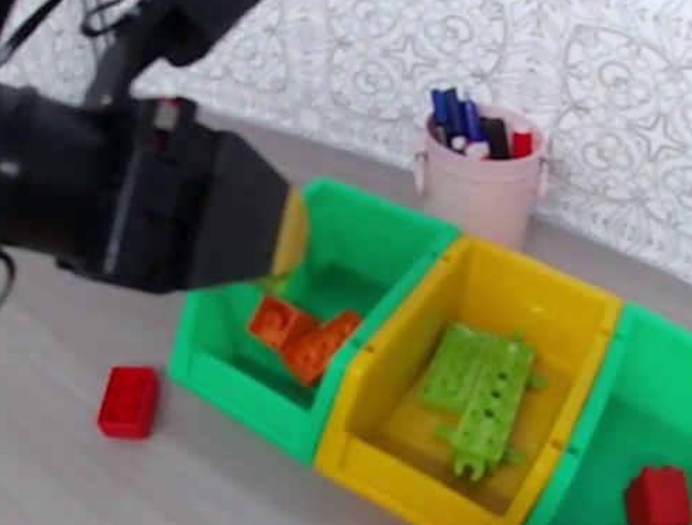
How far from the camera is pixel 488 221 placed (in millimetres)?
429

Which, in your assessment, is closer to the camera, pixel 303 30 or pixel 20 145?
pixel 20 145

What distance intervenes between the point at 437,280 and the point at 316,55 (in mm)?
345

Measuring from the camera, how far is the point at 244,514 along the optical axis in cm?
33.2

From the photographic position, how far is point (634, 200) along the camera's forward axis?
490mm

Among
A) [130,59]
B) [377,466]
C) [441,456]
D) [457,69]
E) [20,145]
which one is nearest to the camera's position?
[20,145]

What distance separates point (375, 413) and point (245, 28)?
473 millimetres

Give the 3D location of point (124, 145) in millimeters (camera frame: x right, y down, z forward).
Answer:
(-75, -41, 188)

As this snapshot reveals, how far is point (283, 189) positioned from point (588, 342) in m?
0.247

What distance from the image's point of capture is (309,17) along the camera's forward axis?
0.575 metres

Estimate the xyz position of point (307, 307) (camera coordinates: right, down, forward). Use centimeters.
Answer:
(-2.9, 3.4, 45.4)

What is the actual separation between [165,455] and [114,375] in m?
0.069

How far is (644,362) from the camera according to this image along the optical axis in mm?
350

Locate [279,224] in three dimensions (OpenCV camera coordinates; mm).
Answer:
(-26, -15, 231)

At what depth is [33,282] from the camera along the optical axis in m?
0.492

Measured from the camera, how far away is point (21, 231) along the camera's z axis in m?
0.174

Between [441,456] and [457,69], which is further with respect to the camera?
[457,69]

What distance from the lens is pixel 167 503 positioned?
1.105ft

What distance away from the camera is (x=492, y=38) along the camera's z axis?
48.2 centimetres

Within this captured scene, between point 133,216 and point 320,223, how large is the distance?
287 mm

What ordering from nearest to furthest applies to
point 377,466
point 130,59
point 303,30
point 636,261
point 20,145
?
point 20,145, point 130,59, point 377,466, point 636,261, point 303,30

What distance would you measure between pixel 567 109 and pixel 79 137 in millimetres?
424

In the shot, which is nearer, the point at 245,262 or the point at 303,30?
the point at 245,262
